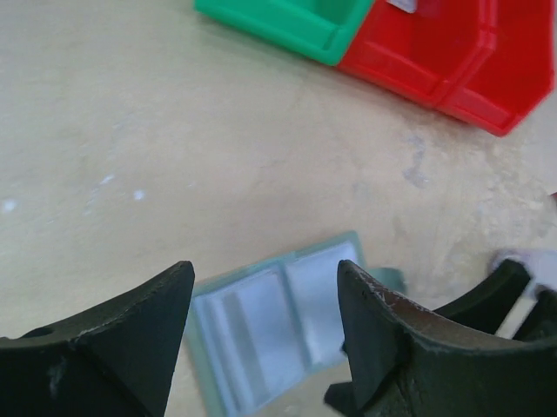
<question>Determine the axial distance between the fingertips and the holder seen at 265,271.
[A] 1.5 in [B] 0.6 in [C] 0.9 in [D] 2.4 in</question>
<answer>[D]</answer>
